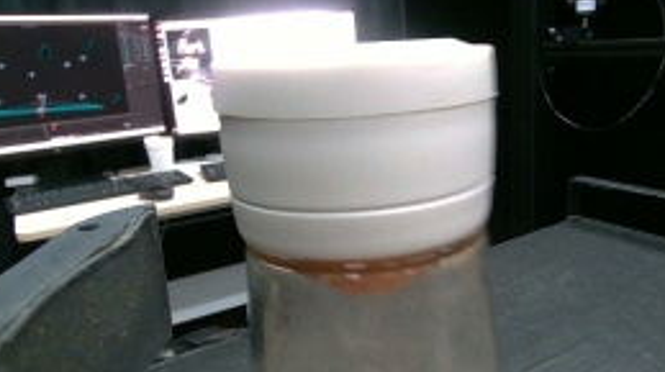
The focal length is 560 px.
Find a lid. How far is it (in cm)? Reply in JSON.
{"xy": [363, 80], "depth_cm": 8.7}
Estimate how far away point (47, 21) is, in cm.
164.5
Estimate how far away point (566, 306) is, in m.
0.293
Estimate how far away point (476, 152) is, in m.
0.102
